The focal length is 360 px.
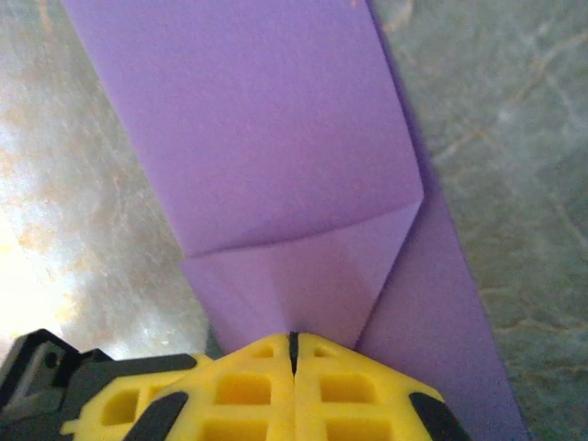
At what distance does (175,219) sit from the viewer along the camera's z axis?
0.400 feet

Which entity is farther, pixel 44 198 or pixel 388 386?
pixel 44 198

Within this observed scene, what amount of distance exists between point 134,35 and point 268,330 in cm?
9.1

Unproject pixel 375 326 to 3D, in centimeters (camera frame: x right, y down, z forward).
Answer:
(1.5, 2.2, 7.1)

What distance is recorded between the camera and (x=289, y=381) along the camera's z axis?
0.222 feet

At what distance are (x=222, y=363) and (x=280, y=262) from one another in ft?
0.083

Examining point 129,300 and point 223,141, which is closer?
point 223,141

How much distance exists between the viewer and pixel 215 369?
0.072 metres

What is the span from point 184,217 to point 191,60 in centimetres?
5.0

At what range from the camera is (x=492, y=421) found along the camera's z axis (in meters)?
0.061

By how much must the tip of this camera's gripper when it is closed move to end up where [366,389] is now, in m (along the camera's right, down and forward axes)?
(0.013, -0.001, -0.022)

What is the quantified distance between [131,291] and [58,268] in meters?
0.226

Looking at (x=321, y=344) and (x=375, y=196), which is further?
(x=321, y=344)

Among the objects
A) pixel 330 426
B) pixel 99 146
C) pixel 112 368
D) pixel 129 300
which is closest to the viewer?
pixel 330 426

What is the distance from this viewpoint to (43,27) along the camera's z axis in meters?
0.150

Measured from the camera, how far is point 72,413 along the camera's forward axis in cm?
10.6

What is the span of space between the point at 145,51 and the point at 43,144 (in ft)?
0.562

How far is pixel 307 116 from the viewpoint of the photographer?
6.6 cm

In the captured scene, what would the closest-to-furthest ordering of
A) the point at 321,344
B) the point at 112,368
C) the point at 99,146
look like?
the point at 321,344
the point at 112,368
the point at 99,146

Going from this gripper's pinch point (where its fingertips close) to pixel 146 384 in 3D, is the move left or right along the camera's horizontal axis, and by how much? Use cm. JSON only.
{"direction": "left", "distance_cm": 4.9}

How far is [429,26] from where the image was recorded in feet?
0.161

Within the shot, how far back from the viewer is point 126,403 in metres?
0.112

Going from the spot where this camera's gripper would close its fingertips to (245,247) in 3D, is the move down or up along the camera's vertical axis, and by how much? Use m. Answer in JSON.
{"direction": "up", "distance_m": 0.027}

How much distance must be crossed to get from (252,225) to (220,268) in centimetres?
2.5

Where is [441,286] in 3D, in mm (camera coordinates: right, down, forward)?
(24, 11, 59)

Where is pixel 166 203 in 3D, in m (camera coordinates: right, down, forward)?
(-0.045, -0.005, 0.123)

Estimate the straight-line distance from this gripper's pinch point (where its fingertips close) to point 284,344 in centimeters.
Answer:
1.3
